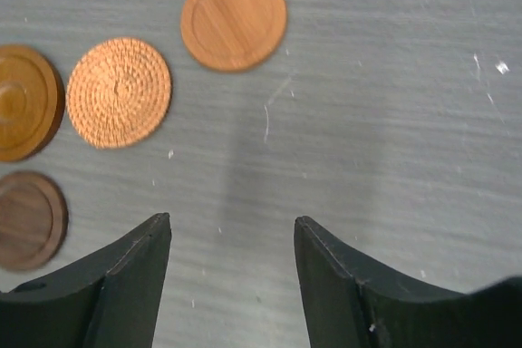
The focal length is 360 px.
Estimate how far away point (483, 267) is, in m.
0.25
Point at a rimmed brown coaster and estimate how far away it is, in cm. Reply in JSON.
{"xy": [10, 92], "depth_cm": 32.7}
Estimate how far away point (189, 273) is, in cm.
28.8
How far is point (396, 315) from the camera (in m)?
0.05
